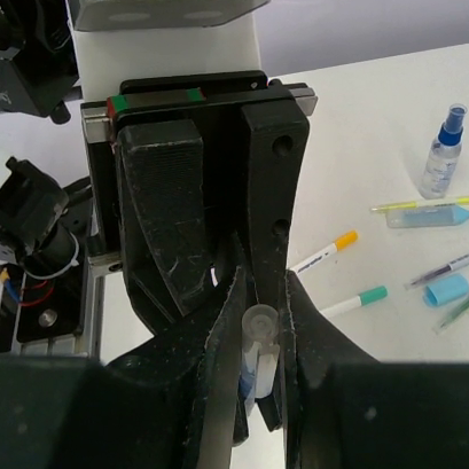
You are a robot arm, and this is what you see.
(1) how wide would u say the blue-capped spray bottle is
Solution: 3.1 cm.
(2) What is the direct line distance between the blue highlighter located at (431, 217) and the blue-capped spray bottle located at (444, 155)?
Solution: 7.4 cm.
(3) Distance from the green-capped pen located at (357, 301) to the blue block located at (448, 289)?
Solution: 9.4 cm.
(4) From the camera, how far is the orange-capped pen located at (323, 251)?
Solution: 50.5 cm.
